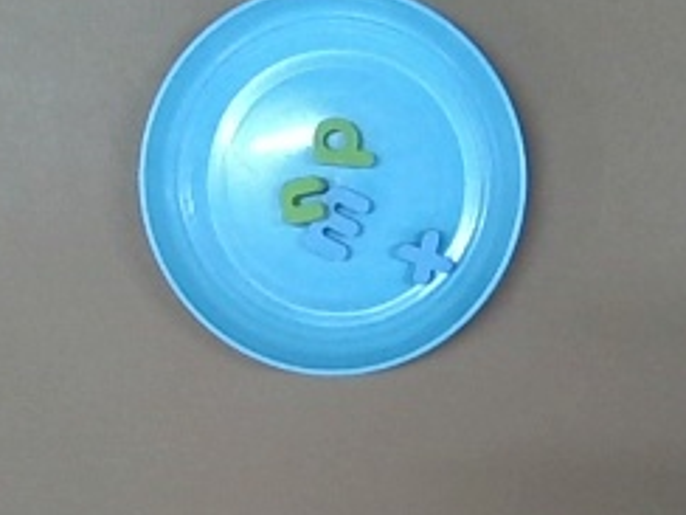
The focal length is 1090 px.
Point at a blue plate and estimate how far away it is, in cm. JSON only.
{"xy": [333, 142], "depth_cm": 57.3}
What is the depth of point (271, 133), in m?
0.574
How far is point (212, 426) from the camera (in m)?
0.612
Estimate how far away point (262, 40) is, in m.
0.559
